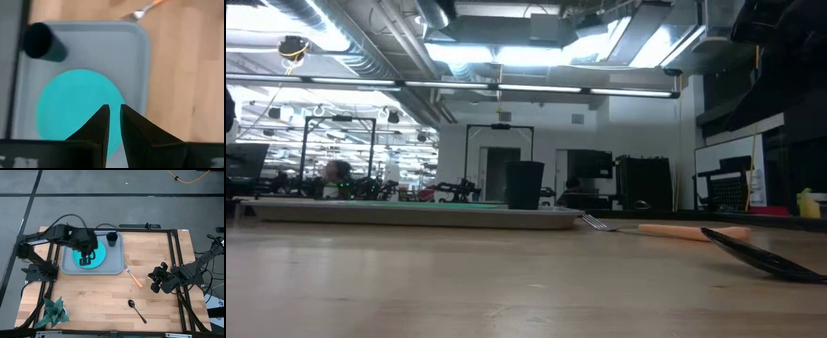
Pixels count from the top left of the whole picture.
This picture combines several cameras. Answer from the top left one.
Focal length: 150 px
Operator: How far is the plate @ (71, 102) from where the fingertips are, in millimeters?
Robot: Approximately 320mm
